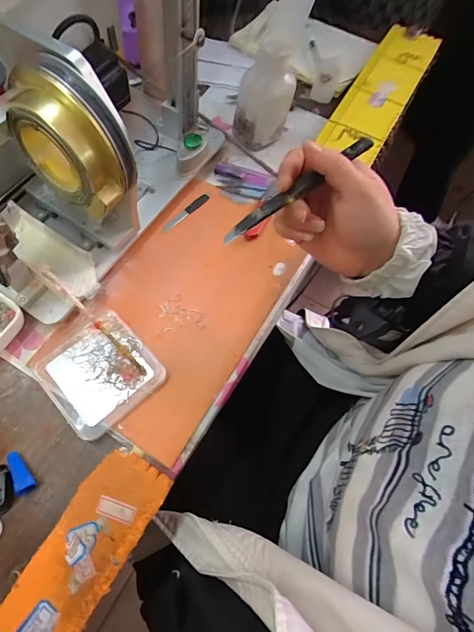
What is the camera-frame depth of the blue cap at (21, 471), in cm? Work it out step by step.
Edges: (11, 451), (28, 494)
True size across the line of sight ~ 4.3 cm
Size in the image = sqrt((28 - 11)**2 + (494 - 451)**2) = 46 px
Focal length ~ 360 px
Depth = focal length * true size / size in the image = 360 * 4.3 / 46 = 33.7 cm
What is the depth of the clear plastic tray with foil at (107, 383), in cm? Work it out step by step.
Edges: (56, 406), (136, 335)
True size across the line of sight ~ 11.2 cm
Size in the image = sqrt((136 - 56)**2 + (406 - 335)**2) = 107 px
Depth = focal length * true size / size in the image = 360 * 11.2 / 107 = 37.7 cm
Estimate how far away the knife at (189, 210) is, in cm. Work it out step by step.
Edges: (164, 230), (208, 195)
True size across the line of sight ~ 7.3 cm
Size in the image = sqrt((208 - 164)**2 + (230 - 195)**2) = 56 px
Depth = focal length * true size / size in the image = 360 * 7.3 / 56 = 46.9 cm
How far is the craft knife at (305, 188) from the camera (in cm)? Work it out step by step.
Edges: (224, 241), (369, 139)
True size across the line of sight ~ 13.9 cm
Size in the image = sqrt((369 - 224)**2 + (241 - 139)**2) = 177 px
Depth = focal length * true size / size in the image = 360 * 13.9 / 177 = 28.3 cm
